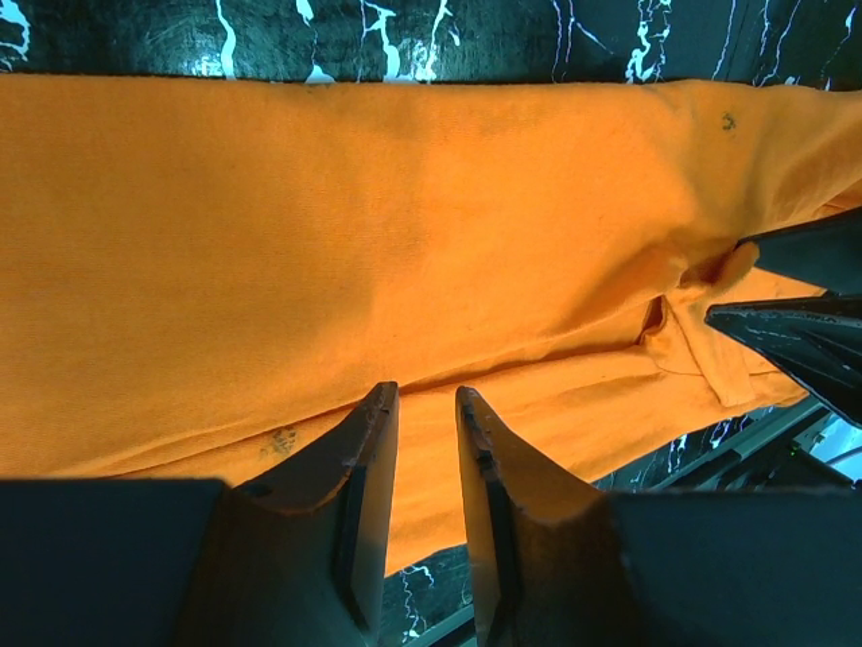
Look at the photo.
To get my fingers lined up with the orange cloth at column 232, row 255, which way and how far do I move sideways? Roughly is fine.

Just about 52 mm left.

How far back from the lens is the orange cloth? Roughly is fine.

Looks like 140 mm.

